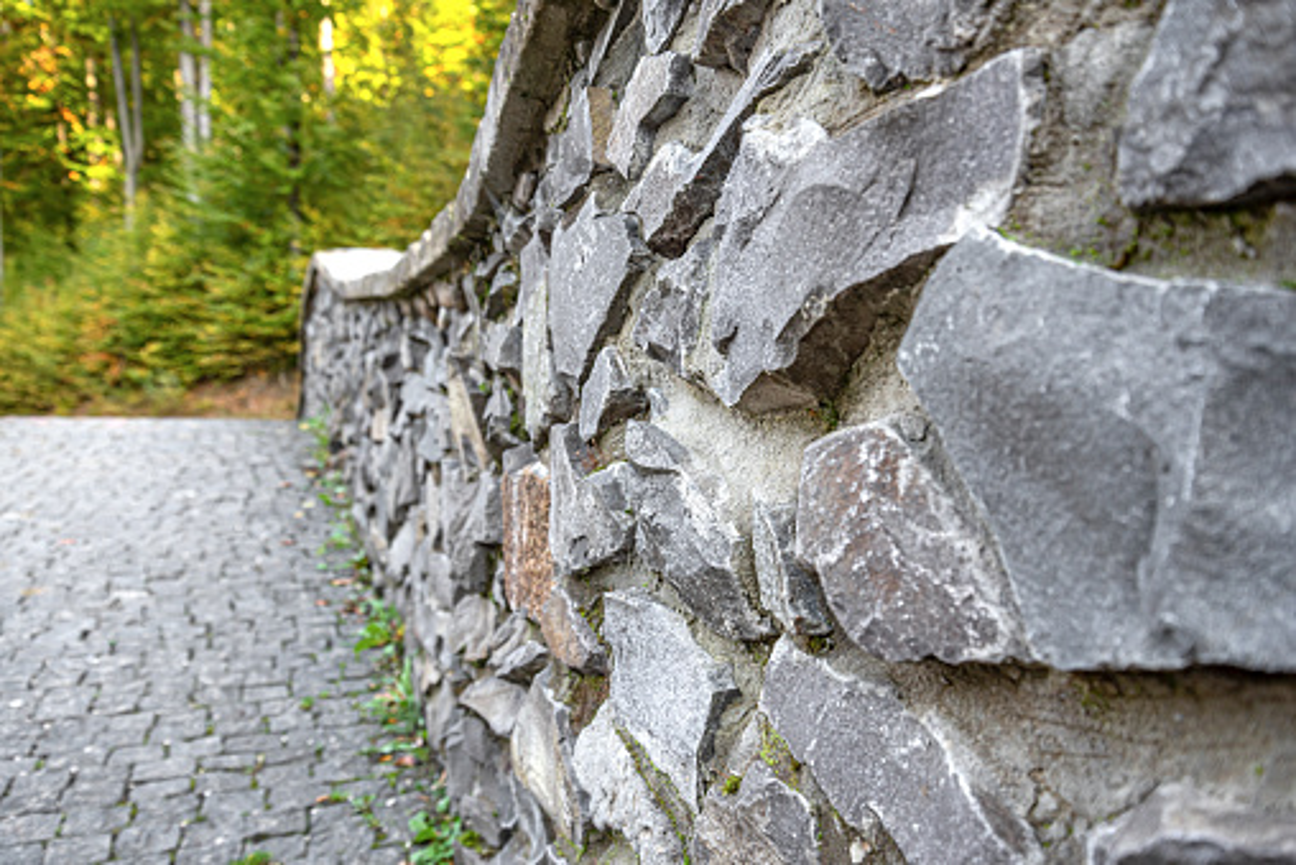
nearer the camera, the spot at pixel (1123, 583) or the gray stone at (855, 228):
the spot at pixel (1123, 583)
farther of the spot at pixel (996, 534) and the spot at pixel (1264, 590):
the spot at pixel (996, 534)
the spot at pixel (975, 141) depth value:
49.8 cm
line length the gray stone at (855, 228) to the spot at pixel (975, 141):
8.6 cm
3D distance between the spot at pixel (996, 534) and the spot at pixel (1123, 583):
6.5 cm
